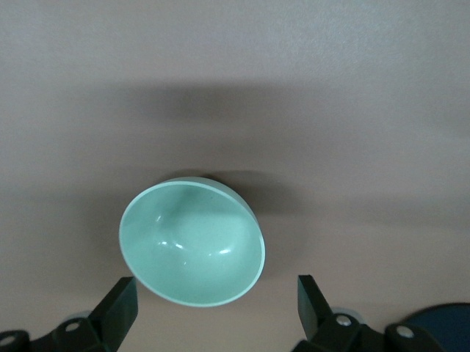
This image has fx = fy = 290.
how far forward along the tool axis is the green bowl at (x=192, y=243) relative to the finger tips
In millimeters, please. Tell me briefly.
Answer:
The green bowl at (x=192, y=243): 142 millimeters.
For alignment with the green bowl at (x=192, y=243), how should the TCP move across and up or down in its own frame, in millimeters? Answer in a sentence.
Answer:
It's 36 millimeters left and 28 millimeters down in the gripper's frame.
